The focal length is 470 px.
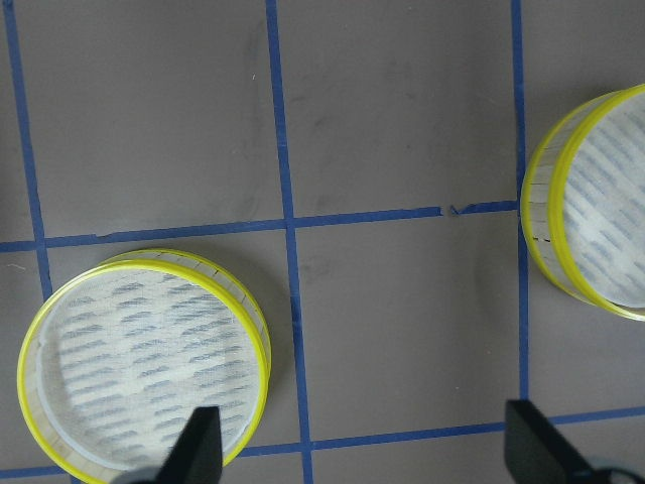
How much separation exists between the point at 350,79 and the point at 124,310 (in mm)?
306

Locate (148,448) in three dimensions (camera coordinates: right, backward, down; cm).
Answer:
(-17.5, -45.1, 20.3)

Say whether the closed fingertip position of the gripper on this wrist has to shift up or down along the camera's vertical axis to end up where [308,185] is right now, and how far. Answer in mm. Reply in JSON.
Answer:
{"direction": "up", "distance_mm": 113}

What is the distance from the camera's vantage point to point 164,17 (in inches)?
17.06

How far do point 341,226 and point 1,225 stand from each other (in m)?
0.330

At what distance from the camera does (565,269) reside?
42.7cm

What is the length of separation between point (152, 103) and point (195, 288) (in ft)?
0.593

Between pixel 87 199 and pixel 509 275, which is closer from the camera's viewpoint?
pixel 87 199

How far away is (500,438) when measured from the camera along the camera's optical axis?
502 millimetres

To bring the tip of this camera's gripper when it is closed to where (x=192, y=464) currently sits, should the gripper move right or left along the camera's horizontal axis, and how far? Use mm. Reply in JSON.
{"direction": "left", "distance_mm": 44}

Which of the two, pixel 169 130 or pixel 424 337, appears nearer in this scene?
pixel 169 130

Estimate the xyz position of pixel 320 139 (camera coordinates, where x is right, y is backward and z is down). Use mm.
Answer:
(-7, -454, -97)

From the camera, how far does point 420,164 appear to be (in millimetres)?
462

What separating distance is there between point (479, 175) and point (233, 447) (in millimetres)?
350

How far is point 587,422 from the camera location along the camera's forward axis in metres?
0.506

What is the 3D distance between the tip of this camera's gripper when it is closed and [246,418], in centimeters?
31.4

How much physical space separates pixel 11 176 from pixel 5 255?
3.03 inches

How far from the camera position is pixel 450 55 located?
0.451 m

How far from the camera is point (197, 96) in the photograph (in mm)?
444

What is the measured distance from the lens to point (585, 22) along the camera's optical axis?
0.455m

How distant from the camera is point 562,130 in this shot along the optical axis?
0.446m

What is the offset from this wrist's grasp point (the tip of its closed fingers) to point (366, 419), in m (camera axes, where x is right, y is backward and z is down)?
(0.029, -0.332, 0.131)

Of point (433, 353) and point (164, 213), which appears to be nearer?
point (164, 213)

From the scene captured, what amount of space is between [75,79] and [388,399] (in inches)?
17.42

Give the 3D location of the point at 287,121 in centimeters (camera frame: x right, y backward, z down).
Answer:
(-4.0, -45.1, -11.3)
